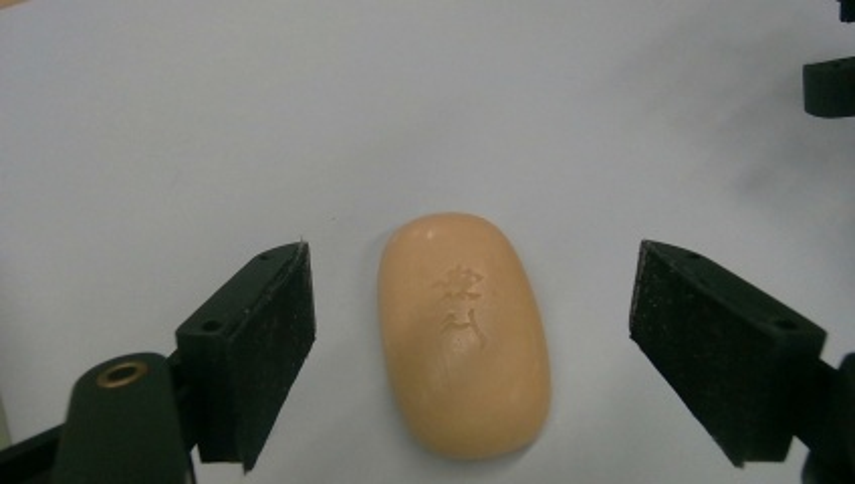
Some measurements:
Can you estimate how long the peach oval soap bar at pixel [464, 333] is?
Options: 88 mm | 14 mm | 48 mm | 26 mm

88 mm

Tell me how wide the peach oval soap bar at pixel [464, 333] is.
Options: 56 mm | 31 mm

56 mm

